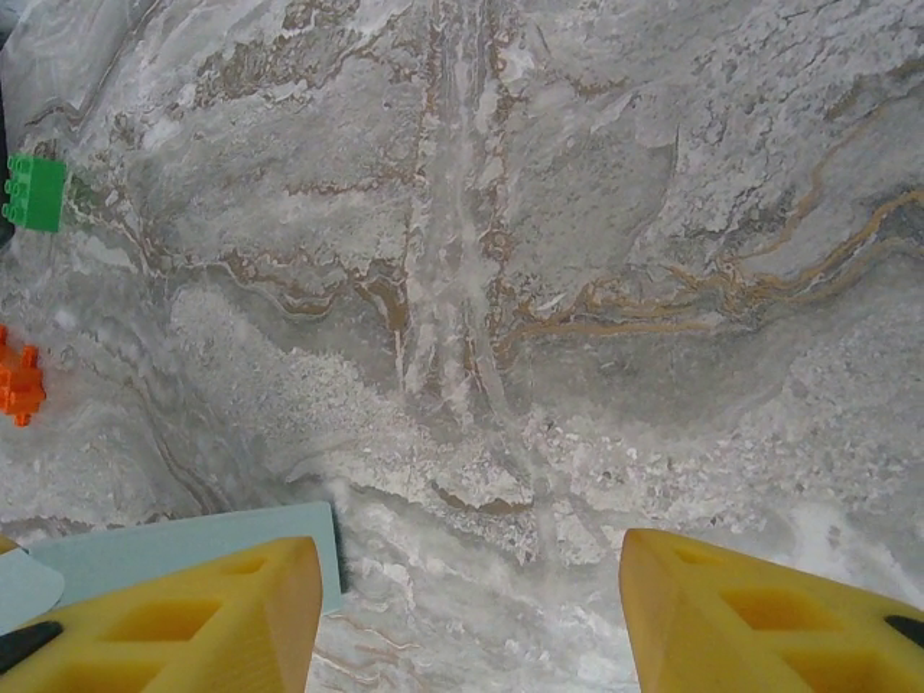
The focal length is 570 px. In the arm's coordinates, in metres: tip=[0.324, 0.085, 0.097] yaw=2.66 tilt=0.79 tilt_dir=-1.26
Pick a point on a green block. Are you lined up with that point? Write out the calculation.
Green block: at (33, 186)
Spot straight below the gripper: (636, 487)
Error right in the picture ~ -0.387 m
Error up in the picture ~ 0.170 m
Picture right, in the arm's axes = (cos(yaw), sin(yaw)) = (cos(2.66), sin(2.66)) = (-0.886, 0.463)
Picture up, in the arm's axes = (-sin(yaw), cos(yaw)) = (-0.463, -0.886)
Move = error right * picture right + error up * picture up = -0.387 * (-0.886, 0.463) + 0.170 * (-0.463, -0.886) = (0.264, -0.330) m
Target = tip + move = (0.324, 0.085) + (0.264, -0.330) = (0.588, -0.245) m
Length of the move = sqrt(0.264**2 + (-0.330)**2) = 0.423 m
Lined up (within 0.02 m)? 0.423 >= 0.02, so no
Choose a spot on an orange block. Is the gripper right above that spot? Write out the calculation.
Orange block: at (20, 374)
Spot straight below the gripper: (636, 487)
Error right in the picture ~ -0.424 m
Error up in the picture ~ 0.047 m
Picture right, in the arm's axes = (cos(yaw), sin(yaw)) = (cos(2.66), sin(2.66)) = (-0.886, 0.463)
Picture up, in the arm's axes = (-sin(yaw), cos(yaw)) = (-0.463, -0.886)
Move = error right * picture right + error up * picture up = -0.424 * (-0.886, 0.463) + 0.047 * (-0.463, -0.886) = (0.354, -0.238) m
Target = tip + move = (0.324, 0.085) + (0.354, -0.238) = (0.678, -0.153) m
Length of the move = sqrt(0.354**2 + (-0.238)**2) = 0.427 m
Lined up (within 0.02 m)? 0.427 >= 0.02, so no
